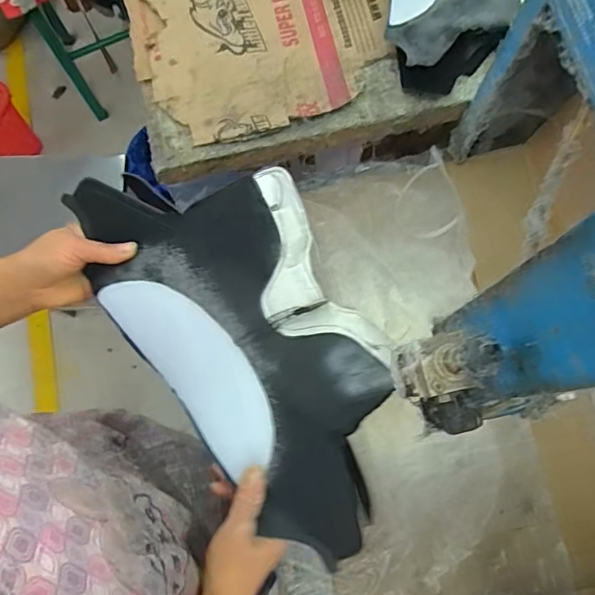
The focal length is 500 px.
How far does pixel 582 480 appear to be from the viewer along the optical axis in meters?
0.634

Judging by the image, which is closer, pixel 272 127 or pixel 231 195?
pixel 231 195

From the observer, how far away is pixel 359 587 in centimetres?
60.8

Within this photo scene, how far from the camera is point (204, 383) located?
0.442 metres

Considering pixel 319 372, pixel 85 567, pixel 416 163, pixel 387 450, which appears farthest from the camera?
pixel 416 163

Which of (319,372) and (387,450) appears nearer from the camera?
(319,372)

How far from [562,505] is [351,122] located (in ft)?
1.911

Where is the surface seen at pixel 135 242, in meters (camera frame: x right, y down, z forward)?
(-0.148, -0.050, 0.451)

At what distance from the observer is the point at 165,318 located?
0.445 m

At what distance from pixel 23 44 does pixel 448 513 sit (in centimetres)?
162.2

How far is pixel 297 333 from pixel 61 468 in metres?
0.227

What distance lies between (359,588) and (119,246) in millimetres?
493

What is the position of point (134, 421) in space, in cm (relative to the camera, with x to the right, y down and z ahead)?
(-19.8, 15.0, 60.1)

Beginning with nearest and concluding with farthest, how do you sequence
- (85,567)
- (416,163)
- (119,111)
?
1. (85,567)
2. (416,163)
3. (119,111)

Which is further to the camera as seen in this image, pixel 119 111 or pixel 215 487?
pixel 119 111

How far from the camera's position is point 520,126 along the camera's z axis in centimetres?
71.2

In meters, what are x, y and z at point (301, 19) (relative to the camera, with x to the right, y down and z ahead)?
(0.006, -0.392, 0.699)

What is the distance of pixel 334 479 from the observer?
1.330 ft

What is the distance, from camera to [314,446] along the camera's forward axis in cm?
41.9

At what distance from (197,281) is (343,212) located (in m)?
0.343

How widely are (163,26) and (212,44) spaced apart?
82mm

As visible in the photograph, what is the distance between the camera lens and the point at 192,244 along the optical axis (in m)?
0.450

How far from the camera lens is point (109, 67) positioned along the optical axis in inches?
55.90
